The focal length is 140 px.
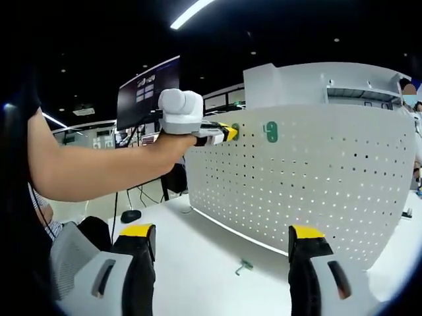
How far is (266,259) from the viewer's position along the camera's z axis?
283mm

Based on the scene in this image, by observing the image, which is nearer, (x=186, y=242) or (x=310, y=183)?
(x=310, y=183)

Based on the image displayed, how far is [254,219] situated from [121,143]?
5102 millimetres

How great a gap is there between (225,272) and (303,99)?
9.321ft

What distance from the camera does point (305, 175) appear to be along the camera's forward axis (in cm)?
24.4

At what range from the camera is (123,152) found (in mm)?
181

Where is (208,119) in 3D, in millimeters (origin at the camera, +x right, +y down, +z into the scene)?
(-35, -131, 417)

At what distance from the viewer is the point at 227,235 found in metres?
0.405

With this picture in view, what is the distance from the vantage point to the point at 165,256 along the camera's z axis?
30.3 centimetres

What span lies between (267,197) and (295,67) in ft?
9.823

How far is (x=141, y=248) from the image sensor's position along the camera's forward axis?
6.4cm

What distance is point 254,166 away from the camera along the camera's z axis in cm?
32.9

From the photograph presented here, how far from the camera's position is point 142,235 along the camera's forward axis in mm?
79

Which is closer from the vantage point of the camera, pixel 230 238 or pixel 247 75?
pixel 230 238

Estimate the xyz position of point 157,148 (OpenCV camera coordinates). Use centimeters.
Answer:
(-10.0, -2.1, 21.0)

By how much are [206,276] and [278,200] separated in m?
0.250

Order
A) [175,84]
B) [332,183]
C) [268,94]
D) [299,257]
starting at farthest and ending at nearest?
[268,94] → [175,84] → [332,183] → [299,257]

